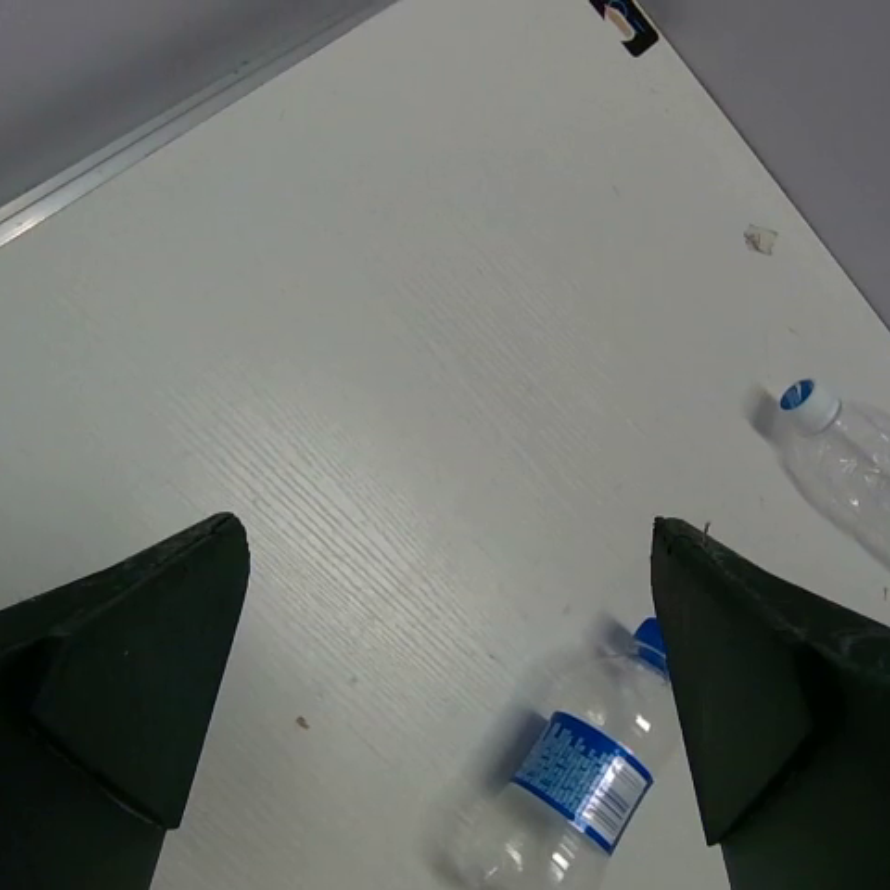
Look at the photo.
> Which side of the bottle near x=549, y=833 is its far side from the gripper, right or left, as the camera sees it?
Right.
> Ranking the objects by how close they appear to the image's bottom edge, closest first, does the bottle near x=549, y=833 rank above the blue cap near x=644, y=638?
Yes.
